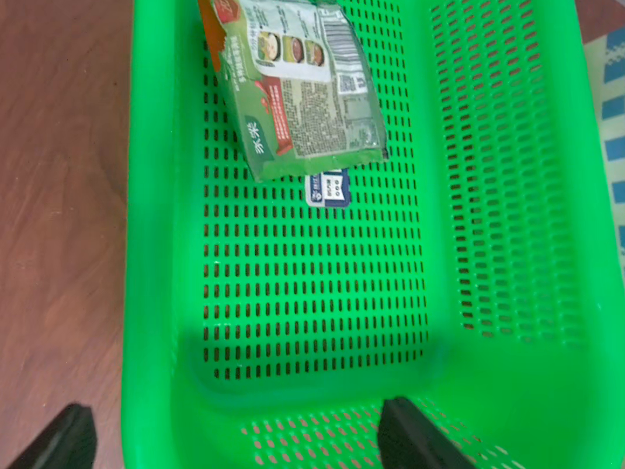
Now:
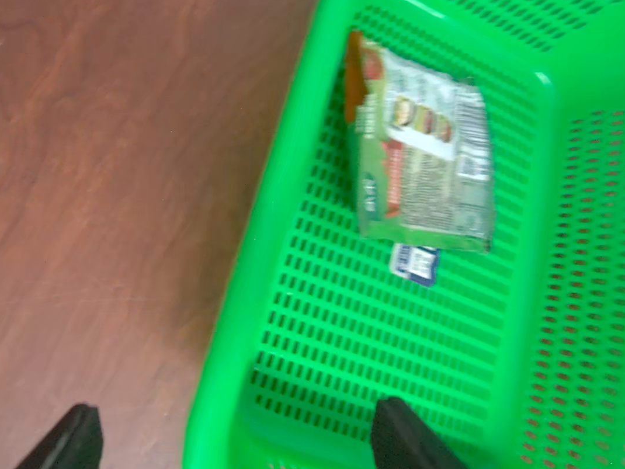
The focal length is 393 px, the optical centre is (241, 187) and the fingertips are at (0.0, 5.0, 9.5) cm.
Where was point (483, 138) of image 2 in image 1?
[354, 52]
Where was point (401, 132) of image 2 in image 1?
[273, 68]
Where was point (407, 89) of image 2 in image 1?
[268, 23]
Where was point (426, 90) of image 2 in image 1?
[288, 19]
